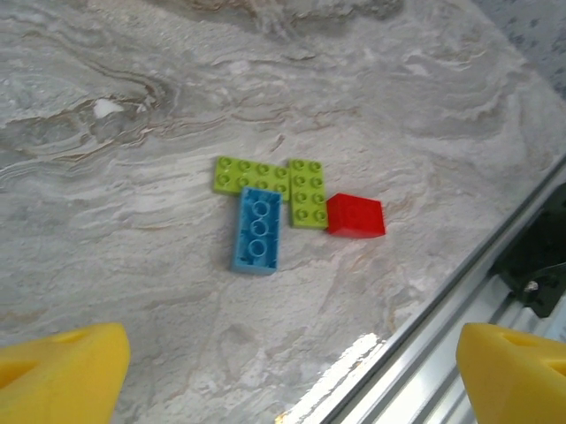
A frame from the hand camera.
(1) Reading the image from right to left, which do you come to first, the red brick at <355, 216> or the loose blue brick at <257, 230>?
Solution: the red brick
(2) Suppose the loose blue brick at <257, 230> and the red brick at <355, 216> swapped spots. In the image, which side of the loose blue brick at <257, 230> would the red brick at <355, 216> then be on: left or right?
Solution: left
